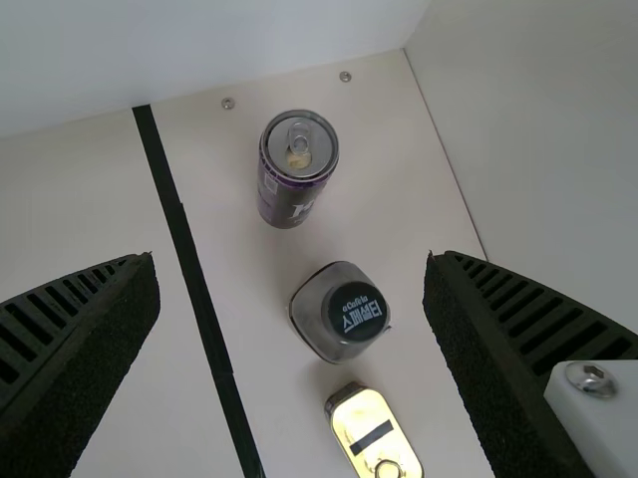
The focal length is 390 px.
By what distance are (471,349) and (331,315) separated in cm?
16.3

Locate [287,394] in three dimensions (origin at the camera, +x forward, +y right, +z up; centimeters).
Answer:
(38.5, -3.2, -15.4)

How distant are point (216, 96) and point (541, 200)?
346mm

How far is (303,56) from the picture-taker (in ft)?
1.406

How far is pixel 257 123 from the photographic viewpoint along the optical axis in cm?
43.1

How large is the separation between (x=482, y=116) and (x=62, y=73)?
0.389 metres

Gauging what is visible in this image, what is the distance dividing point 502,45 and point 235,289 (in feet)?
1.099

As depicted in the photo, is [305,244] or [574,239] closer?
[574,239]

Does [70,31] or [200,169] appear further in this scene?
[200,169]

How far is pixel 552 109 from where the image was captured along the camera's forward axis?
1.029 feet

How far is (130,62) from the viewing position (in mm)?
349

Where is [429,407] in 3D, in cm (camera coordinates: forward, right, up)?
(40.5, 11.4, -17.6)

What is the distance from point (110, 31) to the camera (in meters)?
0.310

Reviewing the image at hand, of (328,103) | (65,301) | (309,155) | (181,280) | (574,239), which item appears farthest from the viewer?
(328,103)

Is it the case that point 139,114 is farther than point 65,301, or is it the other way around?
point 139,114

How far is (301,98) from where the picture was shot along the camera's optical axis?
0.444 m

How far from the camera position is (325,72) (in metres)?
0.455

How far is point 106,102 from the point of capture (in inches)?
15.30

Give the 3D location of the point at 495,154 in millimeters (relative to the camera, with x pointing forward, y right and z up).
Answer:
(388, 176, 83)

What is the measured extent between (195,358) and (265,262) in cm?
11.5

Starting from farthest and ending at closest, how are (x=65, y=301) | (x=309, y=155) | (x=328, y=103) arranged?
1. (x=328, y=103)
2. (x=309, y=155)
3. (x=65, y=301)

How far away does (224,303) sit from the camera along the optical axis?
391 mm

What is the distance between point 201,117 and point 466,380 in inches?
15.96
